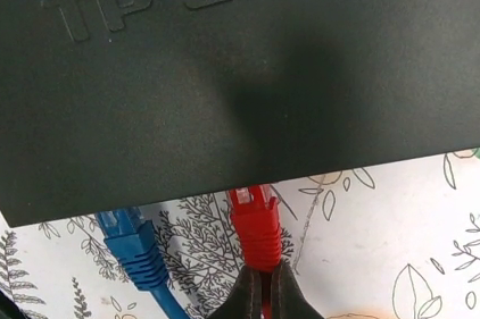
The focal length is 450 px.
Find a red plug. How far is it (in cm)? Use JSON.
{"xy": [255, 224], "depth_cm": 13.7}
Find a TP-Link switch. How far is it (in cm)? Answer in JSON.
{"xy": [272, 65], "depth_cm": 10.2}
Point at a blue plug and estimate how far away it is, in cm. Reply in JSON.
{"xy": [137, 251], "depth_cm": 14.4}
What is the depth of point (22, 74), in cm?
11.3
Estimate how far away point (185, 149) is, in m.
0.12
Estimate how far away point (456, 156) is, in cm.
13.2
